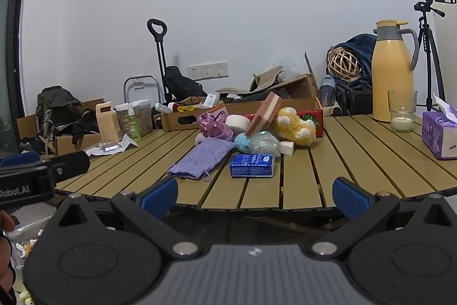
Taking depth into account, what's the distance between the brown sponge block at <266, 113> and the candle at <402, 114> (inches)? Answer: 14.0 in
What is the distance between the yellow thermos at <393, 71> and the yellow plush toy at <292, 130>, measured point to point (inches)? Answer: 14.5 in
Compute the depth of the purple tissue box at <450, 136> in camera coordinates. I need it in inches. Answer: 12.8 in
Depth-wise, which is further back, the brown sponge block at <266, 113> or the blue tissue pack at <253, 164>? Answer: the brown sponge block
